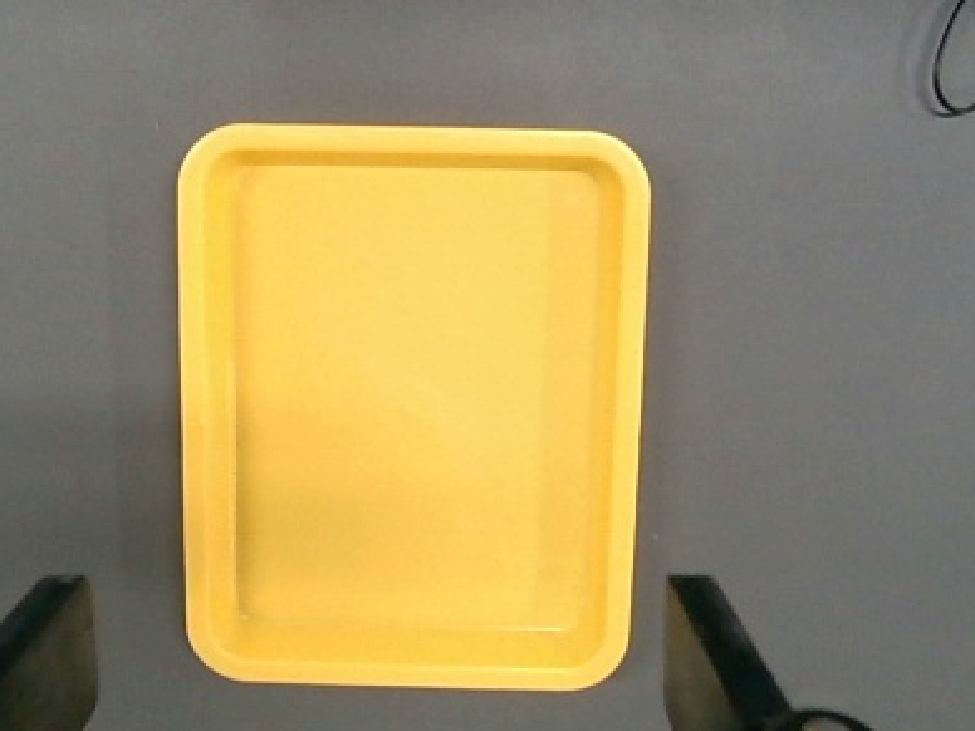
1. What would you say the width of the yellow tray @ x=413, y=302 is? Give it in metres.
0.264
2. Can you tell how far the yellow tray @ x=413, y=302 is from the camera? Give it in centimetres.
58.1
